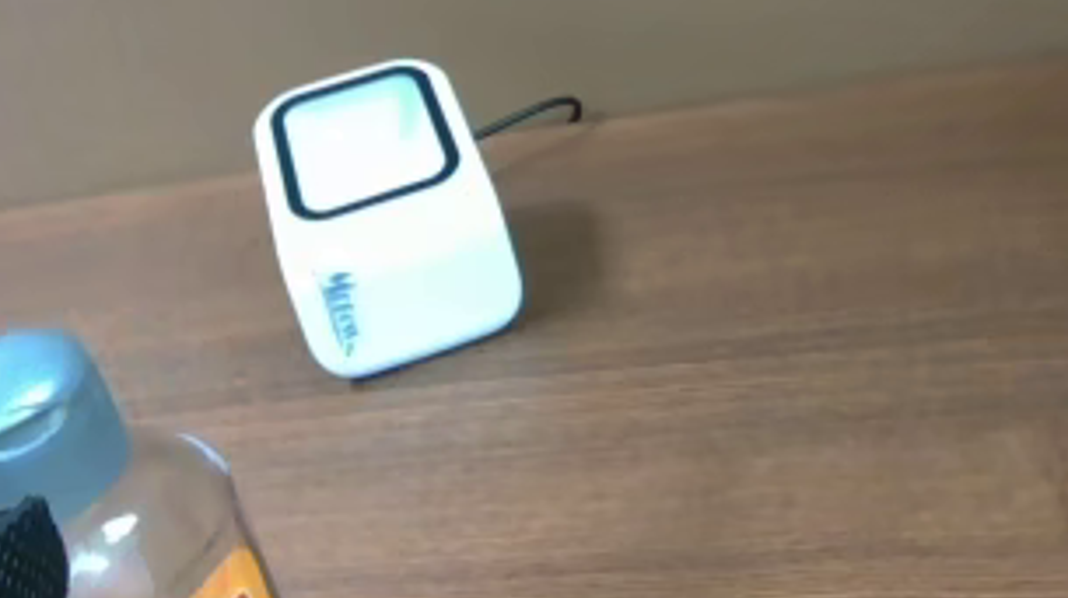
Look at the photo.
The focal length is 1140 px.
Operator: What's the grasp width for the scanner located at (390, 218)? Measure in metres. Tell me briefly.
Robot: The width of the scanner located at (390, 218) is 0.090 m.
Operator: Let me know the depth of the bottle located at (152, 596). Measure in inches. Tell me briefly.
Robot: The bottle located at (152, 596) sits 8.0 in from the camera.
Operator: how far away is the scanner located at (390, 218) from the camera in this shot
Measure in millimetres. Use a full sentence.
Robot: Looking through the camera, the scanner located at (390, 218) is about 452 mm away.
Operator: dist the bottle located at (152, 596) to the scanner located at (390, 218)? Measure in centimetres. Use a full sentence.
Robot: Taking depth into account, the bottle located at (152, 596) and the scanner located at (390, 218) are 25.4 cm apart.
